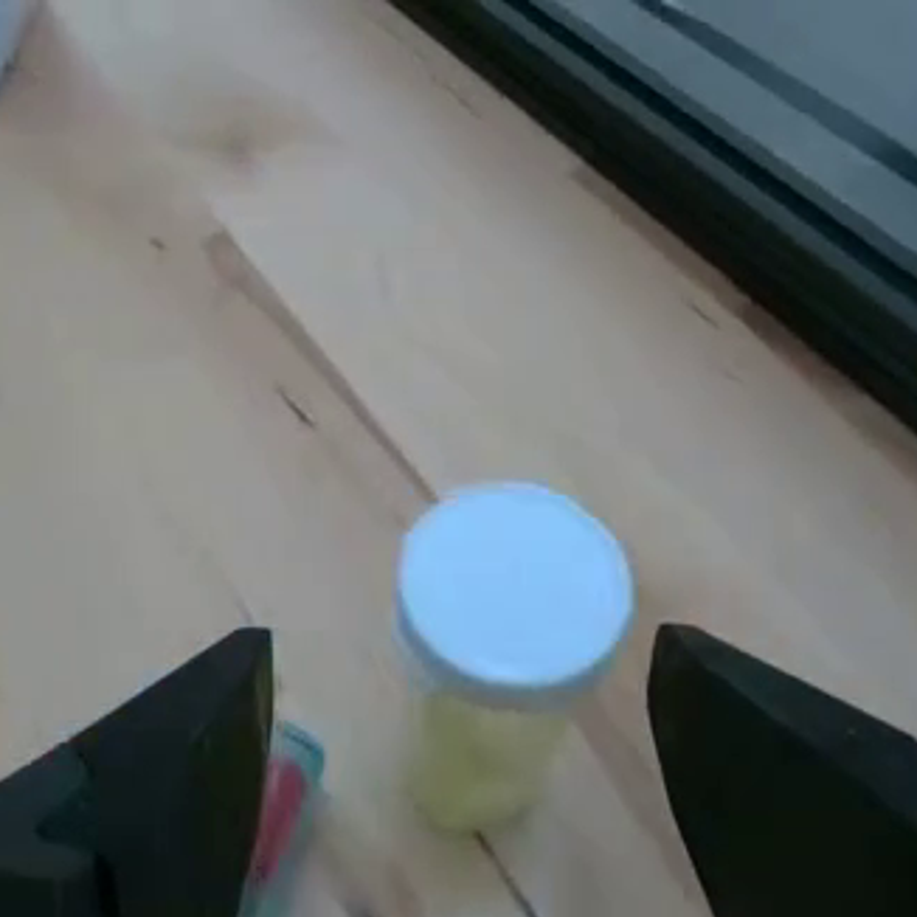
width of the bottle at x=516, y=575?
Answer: 22 millimeters
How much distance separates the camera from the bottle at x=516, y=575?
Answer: 99 millimeters
